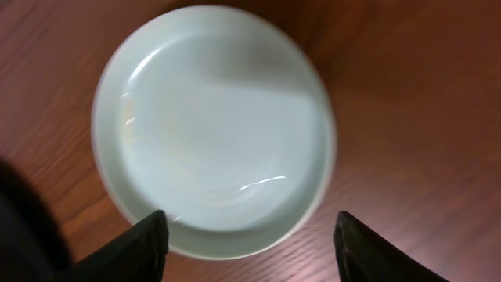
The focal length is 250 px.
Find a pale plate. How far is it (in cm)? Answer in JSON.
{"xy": [211, 128], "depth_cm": 20.6}
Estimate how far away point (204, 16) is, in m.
0.176
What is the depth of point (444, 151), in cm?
16.7
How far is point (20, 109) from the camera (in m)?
0.278
